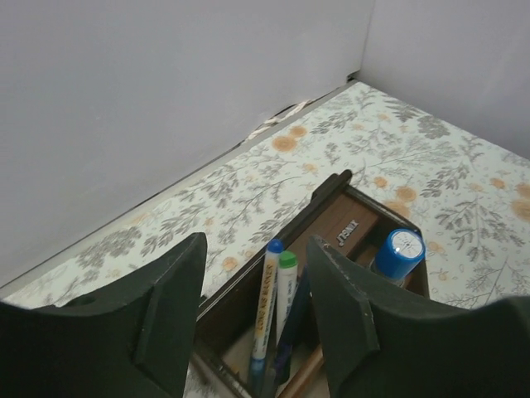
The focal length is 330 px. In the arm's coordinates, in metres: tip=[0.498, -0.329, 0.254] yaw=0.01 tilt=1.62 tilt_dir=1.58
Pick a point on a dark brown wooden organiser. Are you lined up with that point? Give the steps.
Dark brown wooden organiser: at (356, 224)
Going straight down, the gripper lands at: (257, 335)
Error right in the picture: about 0.081 m
Error up in the picture: about 0.080 m
Picture right, in the arm's axes = (cos(yaw), sin(yaw)) = (cos(0.01), sin(0.01)) = (1.000, 0.010)
Picture up, in the arm's axes = (-sin(yaw), cos(yaw)) = (-0.010, 1.000)
Move = error right * picture right + error up * picture up = 0.081 * (1.000, 0.010) + 0.080 * (-0.010, 1.000) = (0.080, 0.081) m
Goal = tip + move = (0.498, -0.329) + (0.080, 0.081) = (0.578, -0.248) m
Length of the move = sqrt(0.080^2 + 0.081^2) = 0.114 m
Lined up (within 0.02 m)? 0.114 >= 0.02, so no
